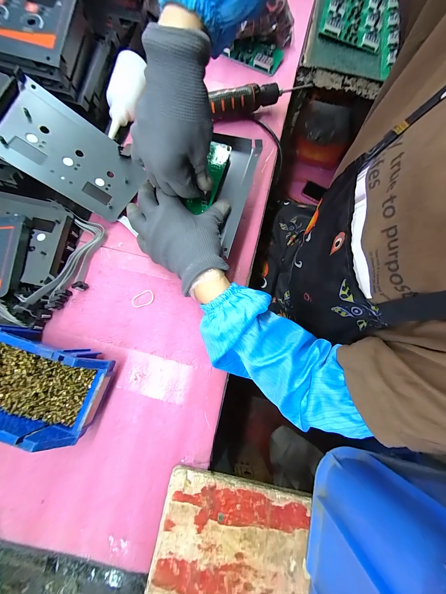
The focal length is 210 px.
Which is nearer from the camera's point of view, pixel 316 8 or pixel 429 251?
pixel 429 251

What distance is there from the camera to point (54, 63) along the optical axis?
0.287 meters

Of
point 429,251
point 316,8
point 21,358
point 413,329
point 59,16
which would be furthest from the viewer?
point 316,8

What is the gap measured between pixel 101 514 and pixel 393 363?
0.375m

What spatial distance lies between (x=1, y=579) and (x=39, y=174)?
507 mm

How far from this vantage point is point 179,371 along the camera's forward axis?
11.98 inches

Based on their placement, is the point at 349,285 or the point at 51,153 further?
the point at 51,153

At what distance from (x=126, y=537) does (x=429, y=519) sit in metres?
0.323

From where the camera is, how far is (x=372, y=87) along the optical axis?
0.475 metres

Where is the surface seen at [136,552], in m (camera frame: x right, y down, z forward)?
(-0.105, 0.310, 0.255)

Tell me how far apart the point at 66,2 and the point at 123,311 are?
443mm

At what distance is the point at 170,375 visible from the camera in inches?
11.92

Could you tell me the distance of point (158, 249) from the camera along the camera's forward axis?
0.259m

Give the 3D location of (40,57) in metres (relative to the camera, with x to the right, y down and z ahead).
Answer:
(-0.246, -0.323, 0.283)

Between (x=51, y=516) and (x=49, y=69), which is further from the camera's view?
(x=49, y=69)

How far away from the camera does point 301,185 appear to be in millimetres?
879

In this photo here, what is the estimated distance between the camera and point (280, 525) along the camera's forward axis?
0.859ft

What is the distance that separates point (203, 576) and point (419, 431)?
0.295 metres

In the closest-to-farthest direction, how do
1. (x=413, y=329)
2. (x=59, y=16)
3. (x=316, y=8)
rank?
(x=413, y=329), (x=59, y=16), (x=316, y=8)

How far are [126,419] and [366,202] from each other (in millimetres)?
387

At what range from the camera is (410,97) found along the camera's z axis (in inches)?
7.49

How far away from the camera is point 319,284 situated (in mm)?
272

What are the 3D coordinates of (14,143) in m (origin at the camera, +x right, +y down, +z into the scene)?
(-0.287, -0.212, 0.289)
